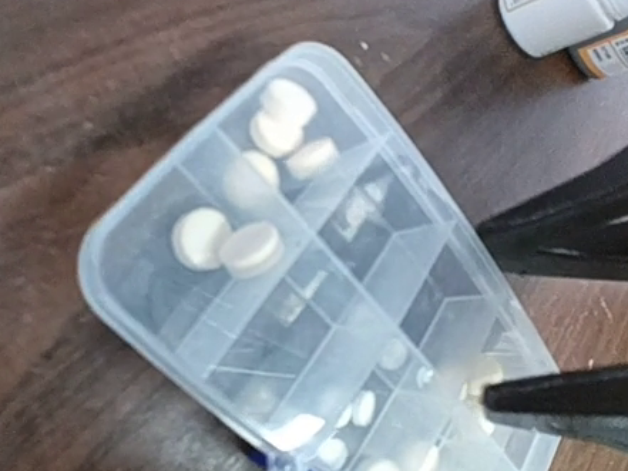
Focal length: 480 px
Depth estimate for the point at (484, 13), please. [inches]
6.8 inches

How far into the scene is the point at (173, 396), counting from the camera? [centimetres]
8.3 centimetres

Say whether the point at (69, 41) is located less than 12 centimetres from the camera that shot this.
yes

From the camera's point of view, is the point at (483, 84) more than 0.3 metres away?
no

